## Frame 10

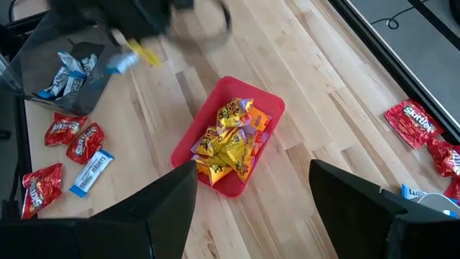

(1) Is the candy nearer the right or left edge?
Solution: left
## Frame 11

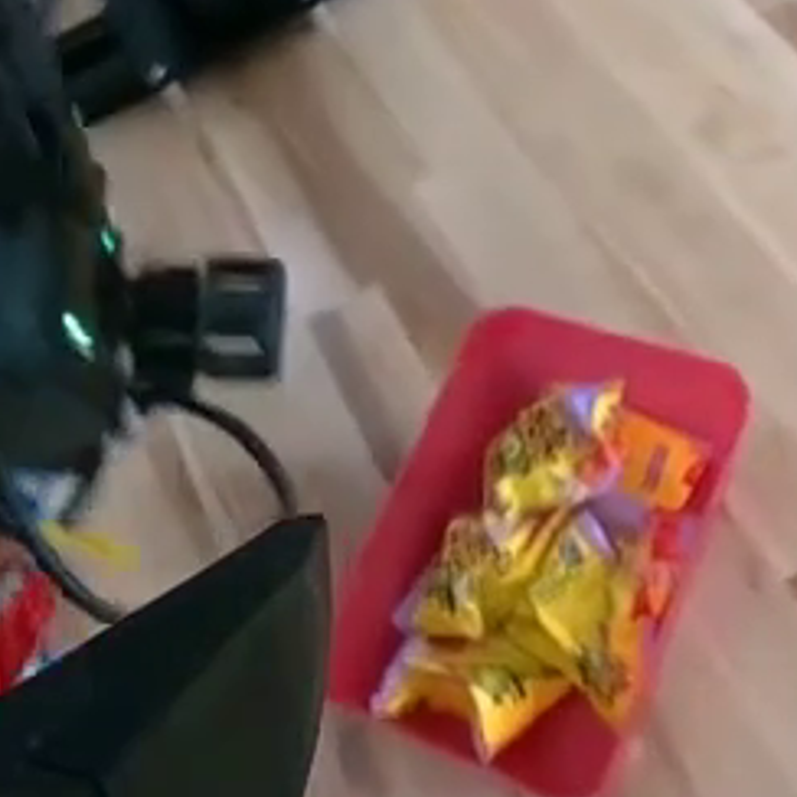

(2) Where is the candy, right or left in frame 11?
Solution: right
